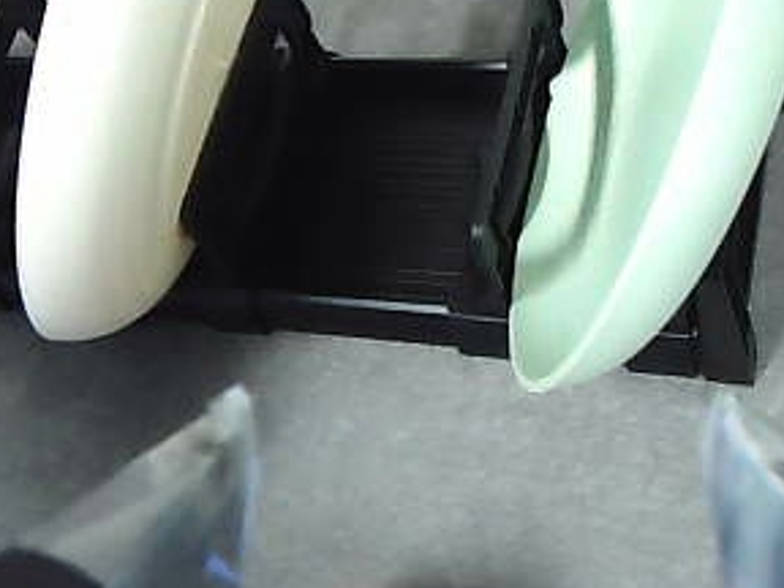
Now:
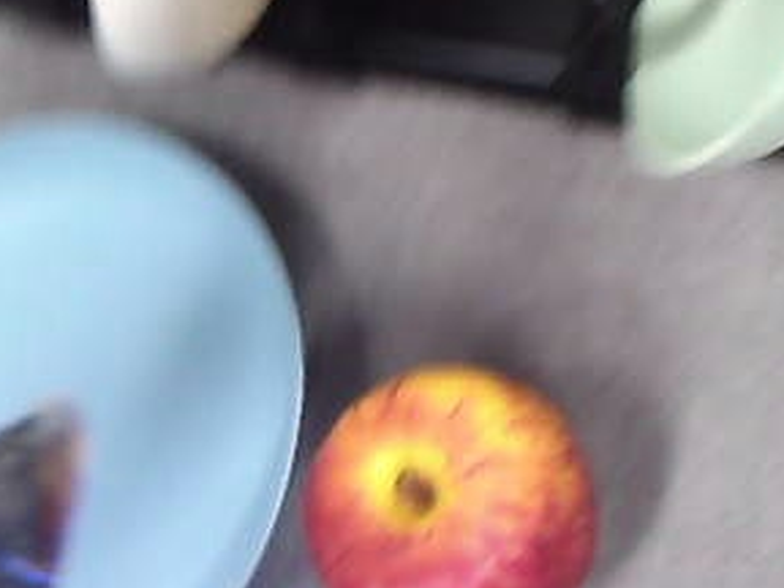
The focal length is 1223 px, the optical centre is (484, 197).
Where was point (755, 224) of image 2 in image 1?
[632, 436]
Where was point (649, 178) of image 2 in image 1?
[535, 398]
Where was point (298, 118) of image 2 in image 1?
[215, 372]
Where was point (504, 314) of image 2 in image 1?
[412, 541]
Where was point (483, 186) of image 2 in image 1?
[387, 420]
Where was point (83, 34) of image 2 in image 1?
[14, 313]
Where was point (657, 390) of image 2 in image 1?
out of view
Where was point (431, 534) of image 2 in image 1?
out of view
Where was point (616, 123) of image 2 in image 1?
[502, 353]
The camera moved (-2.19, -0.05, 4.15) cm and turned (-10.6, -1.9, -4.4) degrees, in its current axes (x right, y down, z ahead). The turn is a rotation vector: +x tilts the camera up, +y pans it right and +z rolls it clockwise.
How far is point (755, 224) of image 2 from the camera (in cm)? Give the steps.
Match in image 1: (632, 436)
Lens distortion: small
Without the rotation = (632, 436) rotated by (10.6, 1.9, 4.4) degrees = (660, 219)
Shift in x = 660 - 755 = -95 px
Pixels from centre = 660 - 484 = 176 px
Depth = (focal length · move right - pixels from centre · move ahead) / shift = (1223 · (-2.19) - 176 · 4.15) / (-95) = (-2678.37 - 730.4) / (-95) = -3408.77 / (-95) = 35.9 cm
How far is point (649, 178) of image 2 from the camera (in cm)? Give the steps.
Match in image 1: (535, 398)
Lens distortion: small
Without the rotation = (535, 398) rotated by (10.6, 1.9, 4.4) degrees = (568, 175)
Shift in x = 568 - 649 = -81 px
Pixels from centre = 568 - 484 = 84 px
Depth = (focal length · move right - pixels from centre · move ahead) / shift = (1223 · (-2.19) - 84 · 4.15) / (-81) = (-2678.37 - 348.6) / (-81) = -3026.97 / (-81) = 37.4 cm
